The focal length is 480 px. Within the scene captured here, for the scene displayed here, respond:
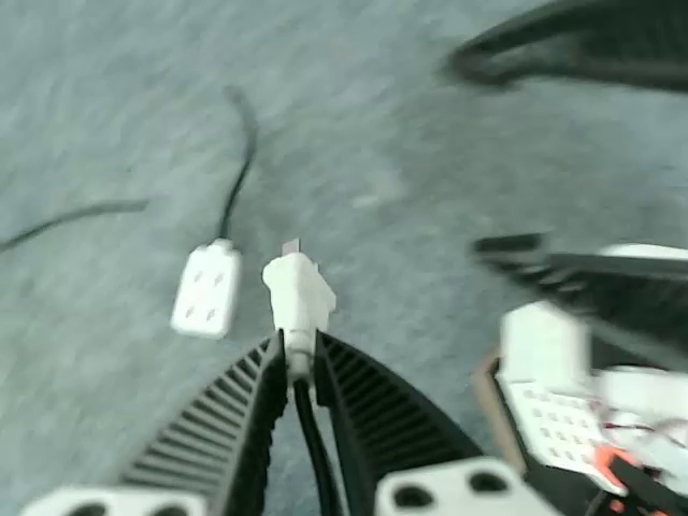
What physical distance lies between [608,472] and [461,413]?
83 millimetres

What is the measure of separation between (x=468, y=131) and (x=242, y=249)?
0.181 m

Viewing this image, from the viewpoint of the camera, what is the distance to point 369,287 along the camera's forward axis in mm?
309

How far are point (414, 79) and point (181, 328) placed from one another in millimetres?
242

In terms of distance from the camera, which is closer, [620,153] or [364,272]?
[364,272]

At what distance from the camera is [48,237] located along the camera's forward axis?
30.7 cm

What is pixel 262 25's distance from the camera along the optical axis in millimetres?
370

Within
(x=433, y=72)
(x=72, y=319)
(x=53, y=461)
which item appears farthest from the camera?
(x=433, y=72)

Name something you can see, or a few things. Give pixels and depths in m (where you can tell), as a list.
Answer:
- white outlet socket [206, 288]: 0.284 m
- black cord [245, 163]
- white two-prong plug [298, 297]: 0.130 m

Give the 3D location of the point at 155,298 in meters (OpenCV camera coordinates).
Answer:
(-0.115, 0.024, 0.298)

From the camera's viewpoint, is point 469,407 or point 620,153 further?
point 620,153

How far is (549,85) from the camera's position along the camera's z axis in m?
0.365

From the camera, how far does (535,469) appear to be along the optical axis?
0.282m

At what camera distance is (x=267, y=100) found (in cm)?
34.8

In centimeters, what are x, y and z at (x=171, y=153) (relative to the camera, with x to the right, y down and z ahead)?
(-11.6, -7.2, 33.0)

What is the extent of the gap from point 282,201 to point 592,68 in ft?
0.818

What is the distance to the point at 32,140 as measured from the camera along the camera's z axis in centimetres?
32.8

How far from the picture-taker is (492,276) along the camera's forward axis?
0.316 metres
